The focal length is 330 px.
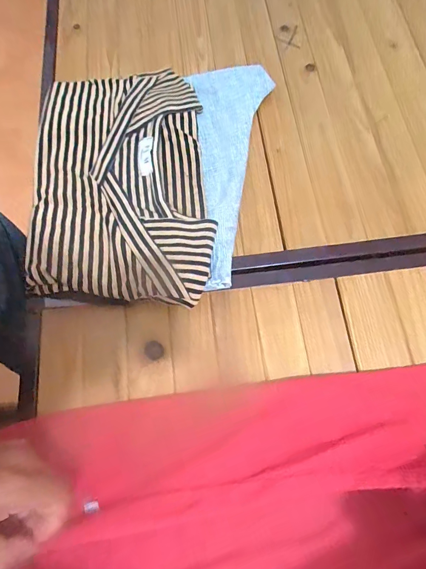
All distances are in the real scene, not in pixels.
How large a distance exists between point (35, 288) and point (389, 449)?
377 millimetres

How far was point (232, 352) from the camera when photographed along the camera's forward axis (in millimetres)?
378

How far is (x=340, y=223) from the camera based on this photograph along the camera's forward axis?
421 mm

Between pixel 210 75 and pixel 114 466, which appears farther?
pixel 210 75

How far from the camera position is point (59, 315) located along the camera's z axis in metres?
0.400

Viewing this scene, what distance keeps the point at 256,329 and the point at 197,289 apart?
3.41 inches

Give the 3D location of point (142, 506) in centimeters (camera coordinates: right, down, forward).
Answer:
(-6.6, 20.6, 31.1)

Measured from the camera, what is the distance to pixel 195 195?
39.8 cm

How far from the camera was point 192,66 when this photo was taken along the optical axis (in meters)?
0.505

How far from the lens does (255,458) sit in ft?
1.042

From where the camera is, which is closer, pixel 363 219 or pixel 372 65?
pixel 363 219

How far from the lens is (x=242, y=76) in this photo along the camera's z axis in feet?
1.576

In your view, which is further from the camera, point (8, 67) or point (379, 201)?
point (8, 67)

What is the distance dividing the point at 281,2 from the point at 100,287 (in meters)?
0.546

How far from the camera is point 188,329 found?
37.8 cm

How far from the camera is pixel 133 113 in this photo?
1.432 ft

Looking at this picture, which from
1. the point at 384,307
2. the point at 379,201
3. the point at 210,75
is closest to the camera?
the point at 384,307

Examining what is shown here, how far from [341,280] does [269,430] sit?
19.1cm

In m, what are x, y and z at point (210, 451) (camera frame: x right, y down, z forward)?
(-0.002, 0.164, 0.328)

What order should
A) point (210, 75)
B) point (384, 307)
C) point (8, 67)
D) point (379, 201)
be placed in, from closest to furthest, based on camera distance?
point (384, 307) → point (379, 201) → point (210, 75) → point (8, 67)

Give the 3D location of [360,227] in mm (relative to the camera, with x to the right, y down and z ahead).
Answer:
(185, -72, 418)

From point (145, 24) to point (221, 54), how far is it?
16.8 cm

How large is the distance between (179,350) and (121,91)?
0.362 meters
